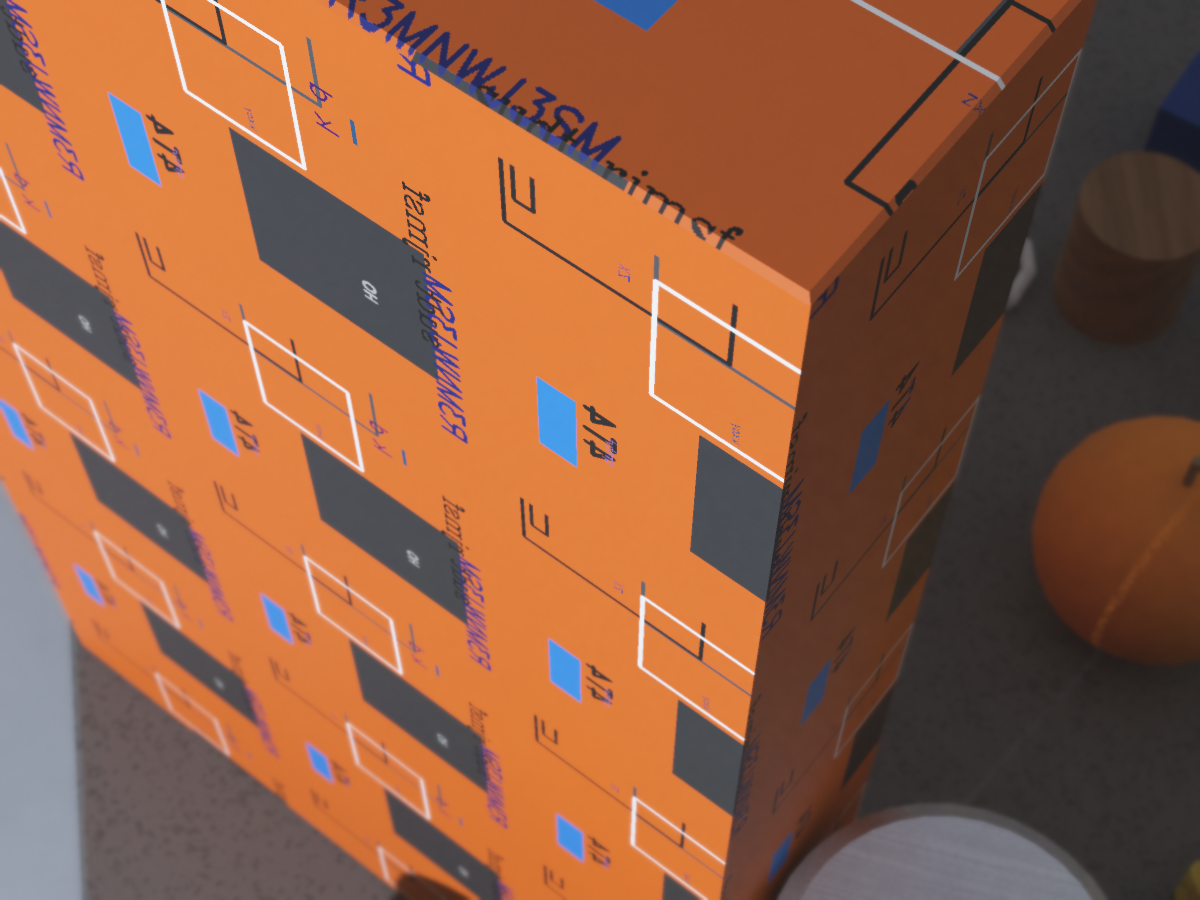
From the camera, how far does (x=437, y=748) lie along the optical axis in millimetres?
383

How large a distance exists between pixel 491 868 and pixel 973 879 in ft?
0.335

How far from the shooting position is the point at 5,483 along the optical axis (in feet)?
1.493

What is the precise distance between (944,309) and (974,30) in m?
0.039

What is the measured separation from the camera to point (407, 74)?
0.212 m

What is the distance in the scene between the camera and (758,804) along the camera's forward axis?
12.58 inches

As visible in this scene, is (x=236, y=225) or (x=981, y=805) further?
(x=981, y=805)

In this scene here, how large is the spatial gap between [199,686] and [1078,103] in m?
0.315

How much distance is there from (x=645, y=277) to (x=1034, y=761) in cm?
33.0

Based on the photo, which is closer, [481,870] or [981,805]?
[481,870]

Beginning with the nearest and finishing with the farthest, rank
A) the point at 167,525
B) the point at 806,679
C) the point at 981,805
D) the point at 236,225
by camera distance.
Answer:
the point at 236,225, the point at 806,679, the point at 167,525, the point at 981,805

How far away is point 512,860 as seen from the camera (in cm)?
40.5

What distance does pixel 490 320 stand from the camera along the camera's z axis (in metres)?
0.241

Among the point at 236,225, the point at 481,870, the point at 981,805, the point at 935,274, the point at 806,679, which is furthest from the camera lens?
the point at 981,805

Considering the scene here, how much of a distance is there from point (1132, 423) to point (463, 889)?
196mm

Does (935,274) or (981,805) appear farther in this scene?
(981,805)

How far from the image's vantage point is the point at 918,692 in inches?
20.47

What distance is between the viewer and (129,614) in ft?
1.535

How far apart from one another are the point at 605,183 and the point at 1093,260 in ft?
1.221

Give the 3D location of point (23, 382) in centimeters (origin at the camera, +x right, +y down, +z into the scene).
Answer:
(-10.7, -1.3, 38.8)

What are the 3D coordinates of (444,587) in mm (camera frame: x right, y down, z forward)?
(-24, 21, 317)

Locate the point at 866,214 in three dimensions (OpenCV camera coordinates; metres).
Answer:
(0.025, -0.022, 0.199)

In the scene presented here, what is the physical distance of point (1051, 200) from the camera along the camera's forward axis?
59.9 cm
